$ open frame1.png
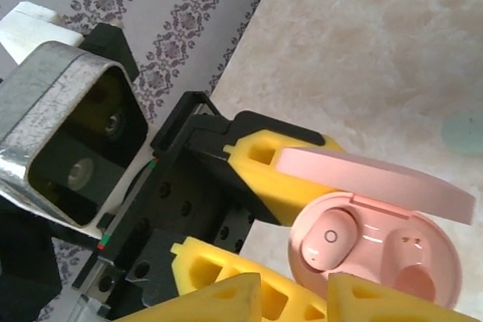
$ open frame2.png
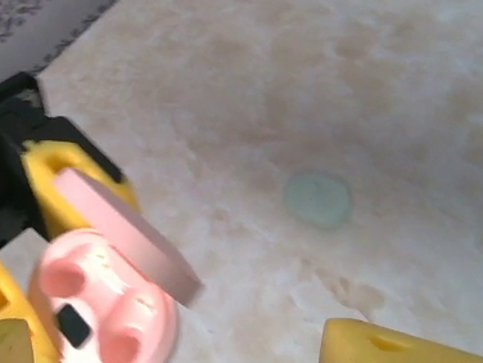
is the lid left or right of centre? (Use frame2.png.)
left
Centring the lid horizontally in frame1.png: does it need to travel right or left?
left
